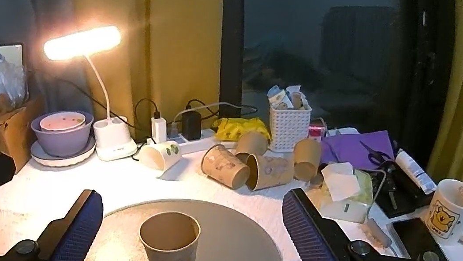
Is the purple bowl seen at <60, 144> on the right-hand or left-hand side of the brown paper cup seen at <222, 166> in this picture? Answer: Left
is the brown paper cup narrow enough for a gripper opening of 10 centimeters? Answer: Yes
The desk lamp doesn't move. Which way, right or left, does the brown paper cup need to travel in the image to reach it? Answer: Left
